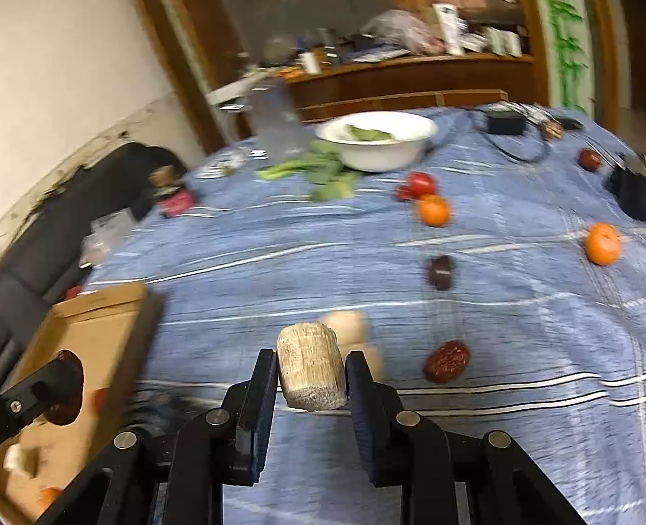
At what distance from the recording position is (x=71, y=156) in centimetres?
100.9

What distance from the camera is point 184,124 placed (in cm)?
151.2

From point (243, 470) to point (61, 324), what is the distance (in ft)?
1.453

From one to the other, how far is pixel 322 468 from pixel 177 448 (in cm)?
12.5

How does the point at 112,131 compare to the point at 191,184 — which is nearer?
the point at 191,184

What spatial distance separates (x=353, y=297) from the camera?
246 mm

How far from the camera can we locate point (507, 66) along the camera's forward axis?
0.622 meters

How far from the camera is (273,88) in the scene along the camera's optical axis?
15.70 inches

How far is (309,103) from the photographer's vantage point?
0.969m

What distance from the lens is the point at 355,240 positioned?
297 millimetres

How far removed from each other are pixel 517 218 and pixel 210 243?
1.160 feet

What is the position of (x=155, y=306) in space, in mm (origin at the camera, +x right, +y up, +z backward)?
(-182, -46, -296)

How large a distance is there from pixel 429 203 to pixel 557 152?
0.891 feet

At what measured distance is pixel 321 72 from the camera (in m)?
0.879

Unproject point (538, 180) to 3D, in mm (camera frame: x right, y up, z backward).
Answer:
(261, 102, -296)

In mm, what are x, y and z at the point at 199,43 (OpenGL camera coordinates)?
(-509, 946, -989)

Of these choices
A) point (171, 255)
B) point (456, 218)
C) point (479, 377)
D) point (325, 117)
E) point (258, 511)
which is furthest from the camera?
point (325, 117)

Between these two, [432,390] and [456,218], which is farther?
[456,218]

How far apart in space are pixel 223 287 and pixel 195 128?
140.3 centimetres

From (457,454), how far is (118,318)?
0.380 meters

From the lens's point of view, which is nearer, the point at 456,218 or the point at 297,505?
the point at 297,505

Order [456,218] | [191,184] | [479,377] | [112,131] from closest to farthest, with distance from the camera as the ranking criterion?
1. [479,377]
2. [456,218]
3. [191,184]
4. [112,131]

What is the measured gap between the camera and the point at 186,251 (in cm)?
37.6
